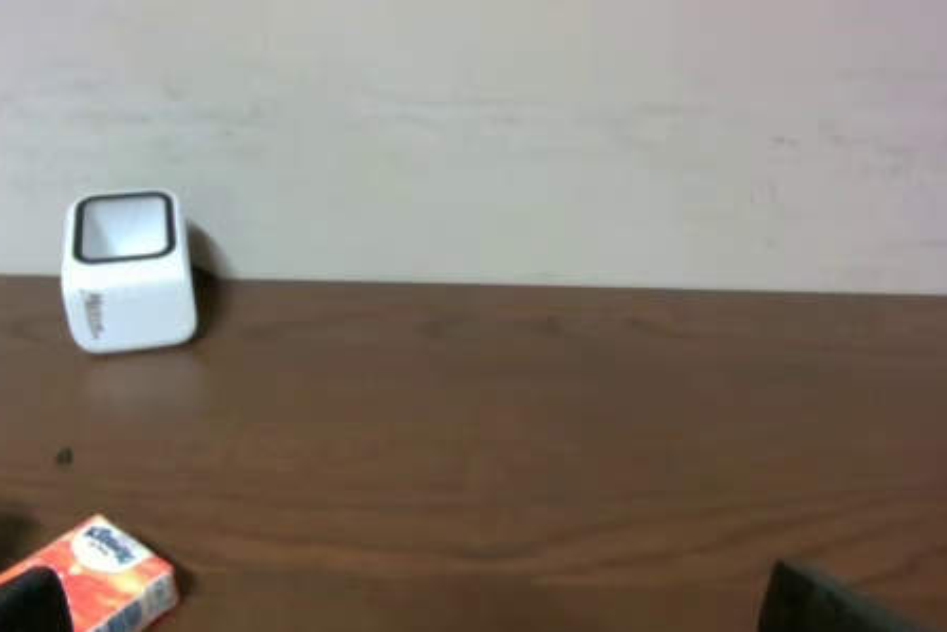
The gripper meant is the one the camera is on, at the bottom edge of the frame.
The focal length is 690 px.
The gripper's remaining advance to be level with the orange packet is 14.9 cm.
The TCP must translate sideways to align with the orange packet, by 12.1 cm to the left.
